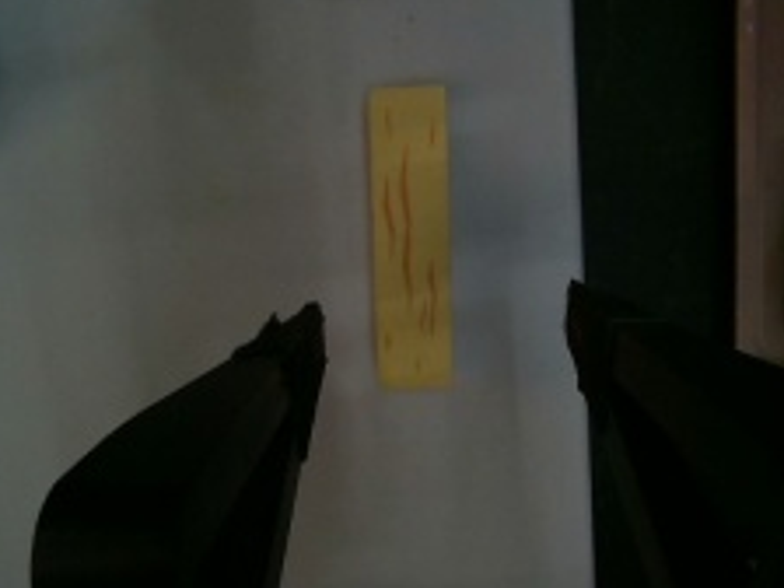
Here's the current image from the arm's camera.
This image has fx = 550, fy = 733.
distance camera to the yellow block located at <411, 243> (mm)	200
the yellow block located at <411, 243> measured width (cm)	2.8
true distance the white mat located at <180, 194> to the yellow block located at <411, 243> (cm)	8.6
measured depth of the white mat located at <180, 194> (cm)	20.1
